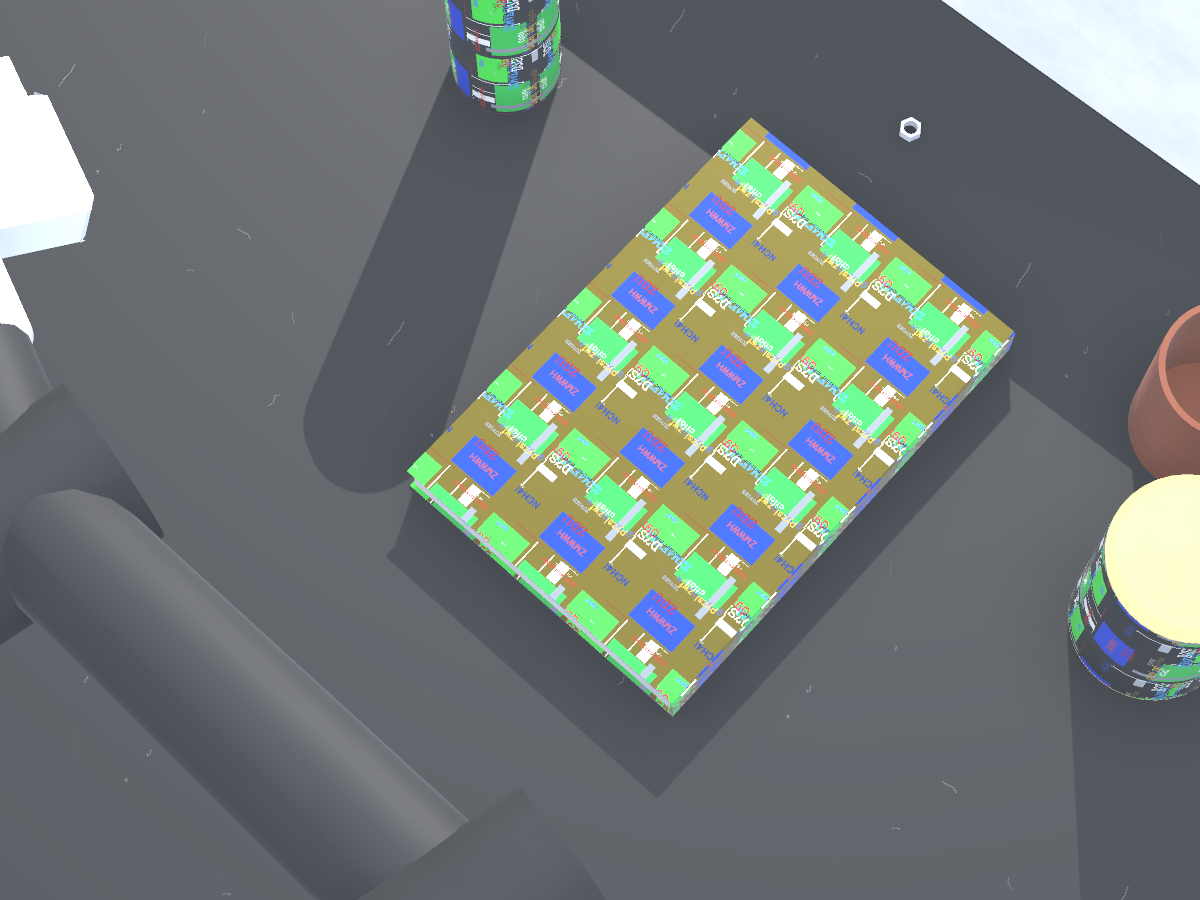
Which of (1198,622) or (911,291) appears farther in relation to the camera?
(911,291)

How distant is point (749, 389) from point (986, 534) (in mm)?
128

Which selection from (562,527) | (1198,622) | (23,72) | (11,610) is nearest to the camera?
(11,610)

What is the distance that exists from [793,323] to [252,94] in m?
0.289

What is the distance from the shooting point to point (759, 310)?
4.374ft

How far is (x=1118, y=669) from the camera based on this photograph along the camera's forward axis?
1267 mm

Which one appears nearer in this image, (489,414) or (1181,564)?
(1181,564)

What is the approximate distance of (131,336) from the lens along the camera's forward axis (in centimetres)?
135.4

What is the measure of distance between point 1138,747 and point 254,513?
1.366ft

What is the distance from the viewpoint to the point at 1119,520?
1211 mm

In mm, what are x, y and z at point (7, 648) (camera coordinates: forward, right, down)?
(1307, -269, 90)

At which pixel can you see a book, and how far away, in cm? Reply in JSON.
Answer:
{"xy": [710, 413], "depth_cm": 131.7}

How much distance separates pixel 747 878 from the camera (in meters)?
1.273

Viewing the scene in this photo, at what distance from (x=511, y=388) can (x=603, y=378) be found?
0.140 ft

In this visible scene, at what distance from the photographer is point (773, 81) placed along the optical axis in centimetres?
139.5

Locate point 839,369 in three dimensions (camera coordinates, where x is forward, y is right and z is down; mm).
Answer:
(1324, 110, -37)

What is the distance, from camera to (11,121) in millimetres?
1141

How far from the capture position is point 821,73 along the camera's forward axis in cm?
139.7
